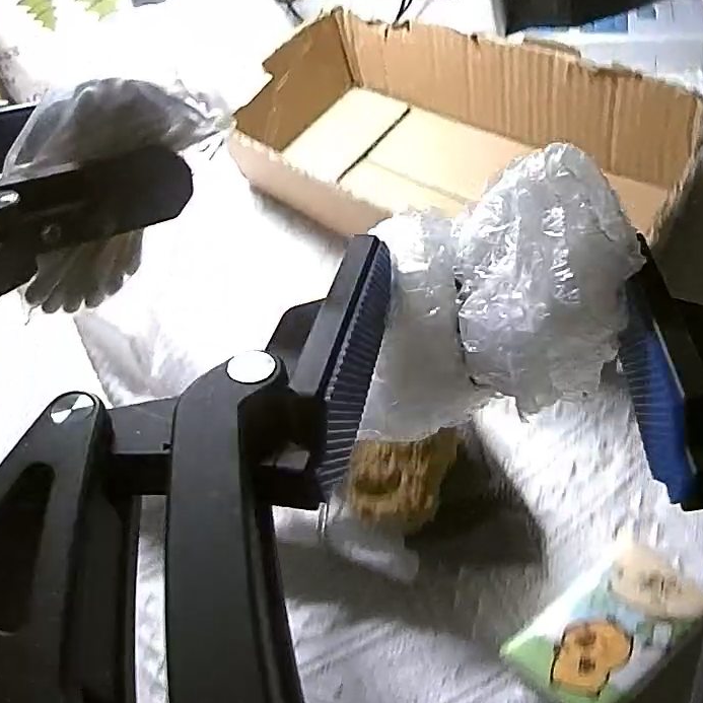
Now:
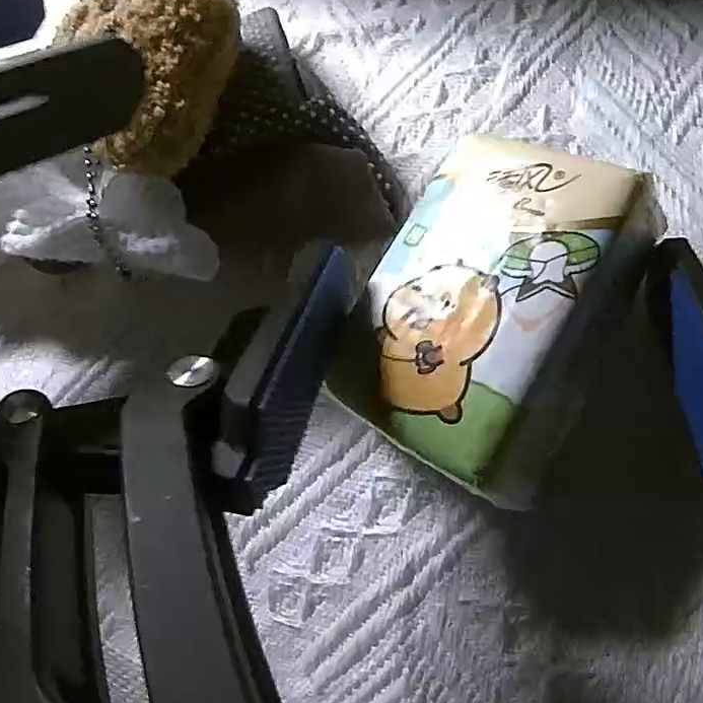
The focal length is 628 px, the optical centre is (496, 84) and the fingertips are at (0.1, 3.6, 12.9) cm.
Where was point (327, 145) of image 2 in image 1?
[502, 508]
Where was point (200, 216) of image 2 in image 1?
[414, 544]
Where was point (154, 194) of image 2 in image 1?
[383, 529]
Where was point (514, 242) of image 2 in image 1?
[639, 610]
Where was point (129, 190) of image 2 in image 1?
[359, 514]
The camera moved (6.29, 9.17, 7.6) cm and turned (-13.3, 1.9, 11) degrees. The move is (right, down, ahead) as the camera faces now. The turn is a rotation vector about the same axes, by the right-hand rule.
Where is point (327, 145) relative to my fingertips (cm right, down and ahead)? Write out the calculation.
Same point in image 1: (502, 508)
Lens distortion: too large to triangulate
Depth ≈ 15.3 cm
Right of the camera = (x - centre x) × depth / focal length = (327 - 496) × 15.3 / 628 = -4.1 cm
Down from the camera = (y - centre y) × depth / focal length = (145 - 84) × 15.3 / 628 = 1.5 cm
From the fingertips = (right, down, depth) - fingertips = (-4.1, 1.5, 15.3) - (0.1, 3.6, 12.9) = (-4.2, -2.1, 2.4) cm
Would closing now pinch that exact spot? no
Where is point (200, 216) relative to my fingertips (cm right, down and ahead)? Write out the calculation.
Same point in image 1: (414, 544)
Lens distortion: too large to triangulate
Depth ≈ 14.5 cm
Right of the camera ≈ -7.6 cm
Down from the camera ≈ 3.4 cm
From the fingertips = (right, down, depth) - fingertips = (-7.6, 3.4, 14.5) - (0.1, 3.6, 12.9) = (-7.7, -0.2, 1.6) cm
Would closing now pinch that exact spot? no
